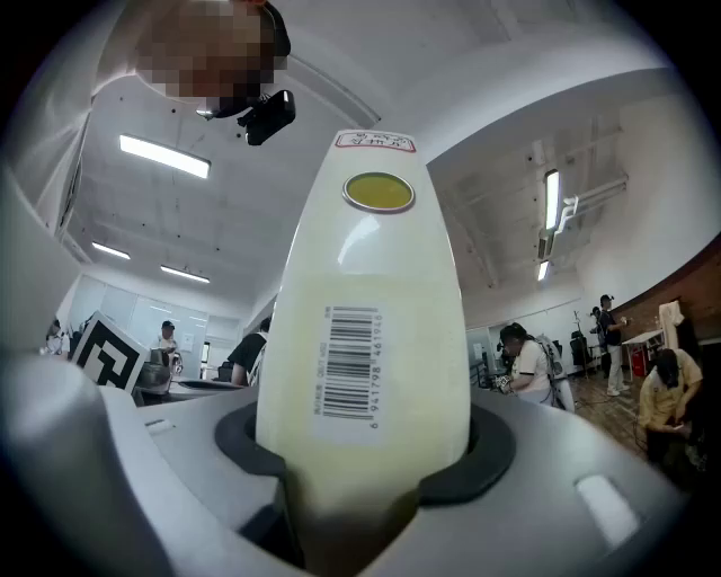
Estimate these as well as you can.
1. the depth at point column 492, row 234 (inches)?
~118.3 inches
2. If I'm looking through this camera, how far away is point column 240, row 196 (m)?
~2.346 meters
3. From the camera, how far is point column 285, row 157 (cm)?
~187.5 centimeters
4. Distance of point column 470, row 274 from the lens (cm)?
~477.6 centimeters
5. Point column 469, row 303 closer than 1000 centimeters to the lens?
yep
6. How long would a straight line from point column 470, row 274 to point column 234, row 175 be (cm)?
~617.5 centimeters
